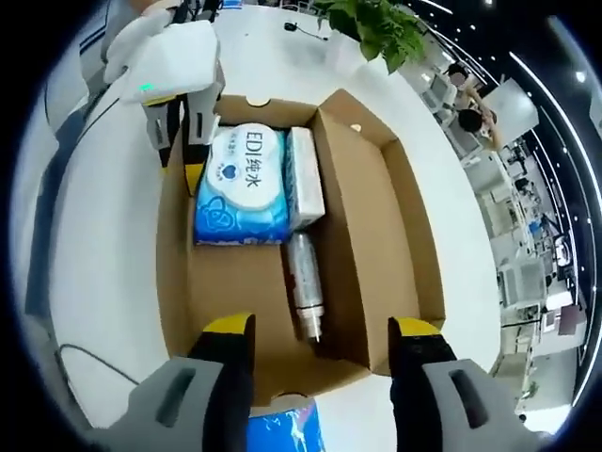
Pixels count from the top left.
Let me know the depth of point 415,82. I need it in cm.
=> 189.7cm
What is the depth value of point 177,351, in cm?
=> 9.9cm
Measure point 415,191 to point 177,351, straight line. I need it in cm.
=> 33.8cm
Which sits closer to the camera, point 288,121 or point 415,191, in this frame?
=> point 288,121
